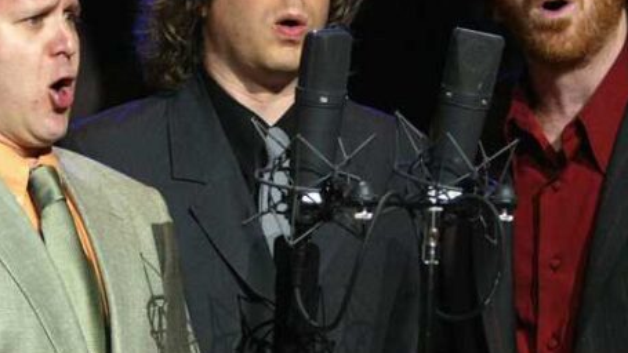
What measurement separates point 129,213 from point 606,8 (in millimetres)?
916

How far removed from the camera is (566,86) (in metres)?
6.57

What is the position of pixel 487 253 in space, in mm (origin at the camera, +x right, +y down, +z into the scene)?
(282, 124, 6286)

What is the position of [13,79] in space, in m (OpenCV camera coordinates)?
(-0.46, -0.15, 5.92)

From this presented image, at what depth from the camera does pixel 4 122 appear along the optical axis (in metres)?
5.95

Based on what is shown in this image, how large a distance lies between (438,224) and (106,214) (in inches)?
40.2

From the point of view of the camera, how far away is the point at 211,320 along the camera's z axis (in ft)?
20.9

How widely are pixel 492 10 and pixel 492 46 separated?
151cm

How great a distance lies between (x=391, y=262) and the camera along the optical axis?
6582mm

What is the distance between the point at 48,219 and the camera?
5.89 m

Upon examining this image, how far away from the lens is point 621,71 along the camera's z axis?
21.3 feet

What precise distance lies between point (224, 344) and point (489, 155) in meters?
0.69

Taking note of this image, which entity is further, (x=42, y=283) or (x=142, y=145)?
(x=142, y=145)

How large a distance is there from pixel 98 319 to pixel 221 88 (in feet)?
3.66

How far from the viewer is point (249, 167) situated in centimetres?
671

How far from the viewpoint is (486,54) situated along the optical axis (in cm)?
533

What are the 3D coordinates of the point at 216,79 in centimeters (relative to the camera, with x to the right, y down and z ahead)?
(-18, -17, 694)

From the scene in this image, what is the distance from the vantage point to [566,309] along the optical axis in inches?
248

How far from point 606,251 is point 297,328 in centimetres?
56
